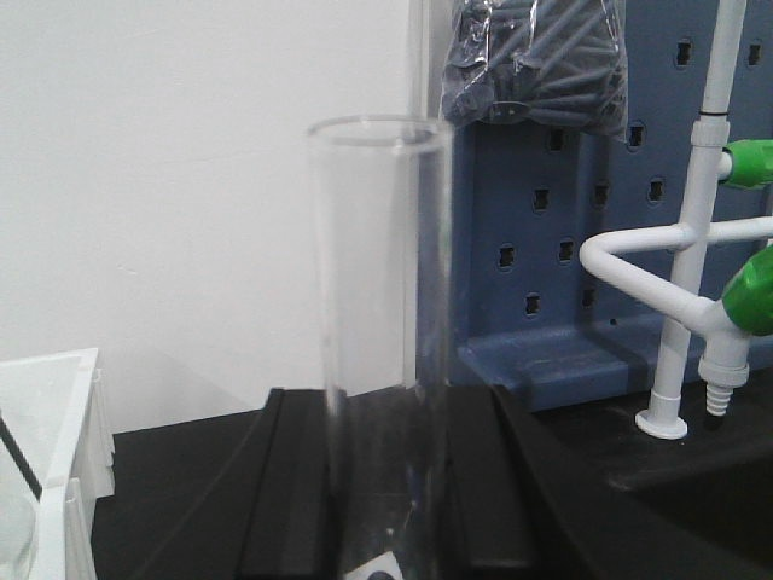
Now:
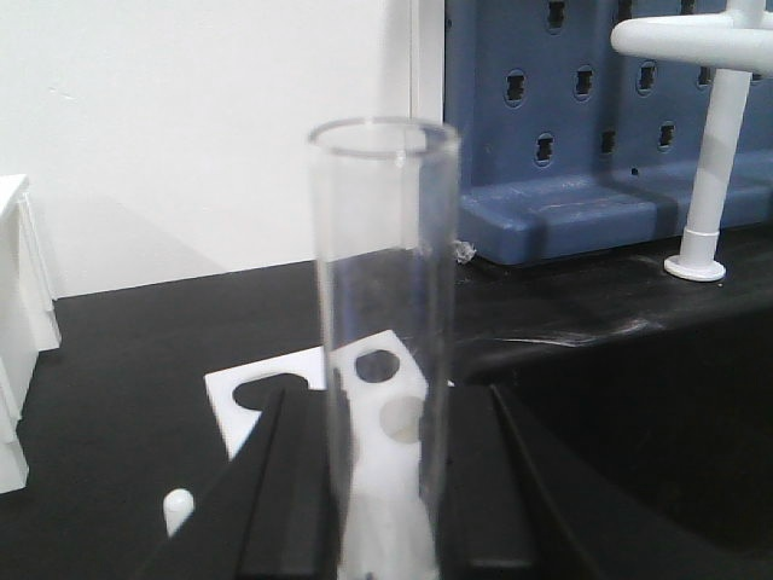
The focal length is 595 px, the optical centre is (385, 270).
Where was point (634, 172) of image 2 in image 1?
[613, 322]
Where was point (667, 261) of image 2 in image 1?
[638, 416]
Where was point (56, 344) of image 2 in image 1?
[111, 492]
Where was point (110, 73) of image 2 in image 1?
[169, 252]
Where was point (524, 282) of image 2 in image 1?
hidden
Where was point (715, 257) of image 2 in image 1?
[679, 414]
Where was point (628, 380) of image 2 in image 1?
hidden
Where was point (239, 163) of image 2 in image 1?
[269, 319]
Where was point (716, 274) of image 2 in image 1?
[679, 433]
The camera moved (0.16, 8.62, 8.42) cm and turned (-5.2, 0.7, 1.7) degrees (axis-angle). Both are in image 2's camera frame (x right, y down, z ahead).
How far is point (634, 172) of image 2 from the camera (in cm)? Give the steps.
Match in image 1: (613, 322)
Lens distortion: small
With the camera's turn undone = (613, 322) rotated by (5.2, -0.7, -1.7) degrees = (605, 261)
Parallax in y = 261 - 172 = 89 px
Pixels from centre = 261 - 270 = -9 px
Depth = (focal length * move down - pixels from centre * move ahead) / parallax = (595 * 8.62 - (-9) * 8.42) / 89 = (5128.9 - (-75.78)) / 89 = 5204.68 / 89 = 58.5 cm
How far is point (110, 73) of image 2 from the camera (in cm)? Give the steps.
Match in image 1: (169, 252)
Lens distortion: small
With the camera's turn undone = (169, 252) rotated by (5.2, -0.7, -1.7) degrees = (158, 204)
Parallax in y = 204 - 73 = 131 px
Pixels from centre = 204 - 270 = -66 px
Depth = (focal length * move down - pixels from centre * move ahead) / parallax = (595 * 8.62 - (-66) * 8.42) / 131 = (5128.9 - (-555.72)) / 131 = 5684.62 / 131 = 43.4 cm
